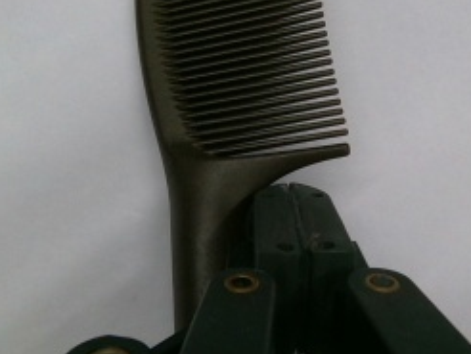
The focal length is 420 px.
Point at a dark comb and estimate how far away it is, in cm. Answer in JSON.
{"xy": [234, 44], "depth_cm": 10.7}
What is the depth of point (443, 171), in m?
0.120
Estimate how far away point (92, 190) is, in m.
0.112
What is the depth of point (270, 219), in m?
0.086
